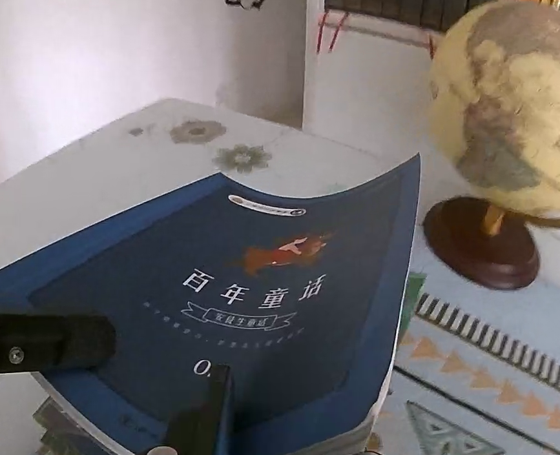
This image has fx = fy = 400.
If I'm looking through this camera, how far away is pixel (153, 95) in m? The z-distance from the camera to pixel (153, 95) is 1.629 metres.
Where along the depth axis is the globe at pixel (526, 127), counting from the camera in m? In this image, the depth of the globe at pixel (526, 127) is roughly 0.229 metres.
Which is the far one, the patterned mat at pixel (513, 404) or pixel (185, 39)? Depth comparison of the patterned mat at pixel (513, 404) and pixel (185, 39): the farther is pixel (185, 39).
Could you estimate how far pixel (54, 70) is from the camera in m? Pixel (54, 70) is at a depth of 1.192 metres.
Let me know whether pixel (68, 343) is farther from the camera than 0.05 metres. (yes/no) yes
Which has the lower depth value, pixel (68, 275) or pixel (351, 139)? Comparing pixel (68, 275) with pixel (351, 139), the nearer to the camera is pixel (68, 275).
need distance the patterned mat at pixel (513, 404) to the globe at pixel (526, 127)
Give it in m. From the patterned mat at pixel (513, 404) to the globe at pixel (526, 127) it is 0.204 metres.
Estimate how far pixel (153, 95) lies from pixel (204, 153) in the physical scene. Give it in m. From pixel (204, 153) to pixel (153, 95) it is 1.285 metres.
